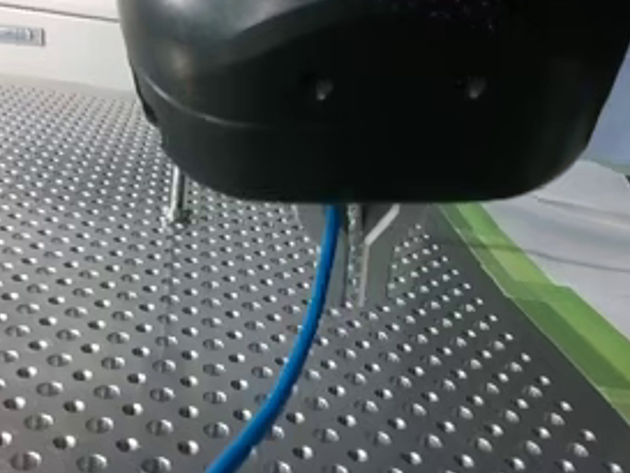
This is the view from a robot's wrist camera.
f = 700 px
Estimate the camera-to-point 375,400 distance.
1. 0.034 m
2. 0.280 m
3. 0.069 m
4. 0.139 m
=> 2
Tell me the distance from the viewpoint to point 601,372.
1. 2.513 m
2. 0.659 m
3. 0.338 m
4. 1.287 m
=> 3
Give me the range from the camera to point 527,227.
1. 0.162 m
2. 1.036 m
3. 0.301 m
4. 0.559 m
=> 4
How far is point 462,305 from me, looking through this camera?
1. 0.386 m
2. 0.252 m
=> 1
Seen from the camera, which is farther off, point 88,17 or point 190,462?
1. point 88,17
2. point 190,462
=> 1
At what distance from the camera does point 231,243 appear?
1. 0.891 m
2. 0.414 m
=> 2
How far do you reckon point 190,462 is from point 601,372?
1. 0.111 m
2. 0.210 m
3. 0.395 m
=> 2
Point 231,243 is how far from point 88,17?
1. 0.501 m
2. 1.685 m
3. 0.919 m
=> 3
